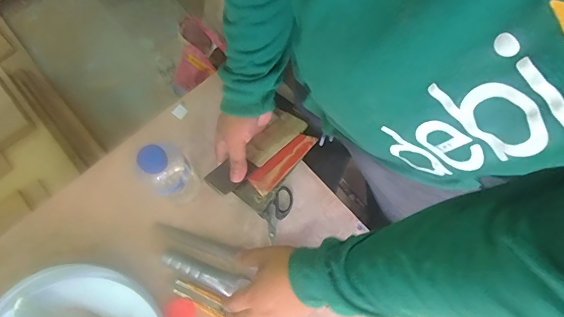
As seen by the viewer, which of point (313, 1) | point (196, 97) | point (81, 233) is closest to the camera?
point (313, 1)

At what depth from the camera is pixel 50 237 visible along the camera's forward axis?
54.6 cm

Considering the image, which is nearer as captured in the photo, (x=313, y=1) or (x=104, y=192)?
(x=313, y=1)

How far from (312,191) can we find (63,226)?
38.3 cm

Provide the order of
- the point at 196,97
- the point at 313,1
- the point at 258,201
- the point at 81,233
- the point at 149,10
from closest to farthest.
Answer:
1. the point at 313,1
2. the point at 258,201
3. the point at 81,233
4. the point at 196,97
5. the point at 149,10

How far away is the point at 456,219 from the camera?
1.110 ft

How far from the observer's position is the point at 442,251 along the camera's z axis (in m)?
0.323

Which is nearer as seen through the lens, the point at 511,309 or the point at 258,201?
the point at 511,309

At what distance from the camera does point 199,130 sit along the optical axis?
61.6cm

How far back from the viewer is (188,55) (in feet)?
3.392

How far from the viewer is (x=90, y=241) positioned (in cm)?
55.3

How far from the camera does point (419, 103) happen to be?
27.1 centimetres

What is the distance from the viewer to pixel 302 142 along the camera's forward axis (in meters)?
0.535

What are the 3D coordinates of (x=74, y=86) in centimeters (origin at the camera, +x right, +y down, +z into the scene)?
(-63.4, -22.0, 111.6)

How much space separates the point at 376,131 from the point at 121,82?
3.439 feet

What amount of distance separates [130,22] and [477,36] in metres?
1.227

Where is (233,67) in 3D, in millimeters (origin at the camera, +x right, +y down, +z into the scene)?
(-61, -113, 468)

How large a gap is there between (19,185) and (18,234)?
0.384 metres

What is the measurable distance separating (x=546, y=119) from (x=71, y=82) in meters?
1.214

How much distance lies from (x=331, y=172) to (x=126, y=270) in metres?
0.560

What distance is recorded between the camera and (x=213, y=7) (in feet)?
3.717

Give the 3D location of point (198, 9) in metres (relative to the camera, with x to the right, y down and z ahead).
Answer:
(-0.309, -0.551, 1.383)

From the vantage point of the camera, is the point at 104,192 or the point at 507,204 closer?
the point at 507,204
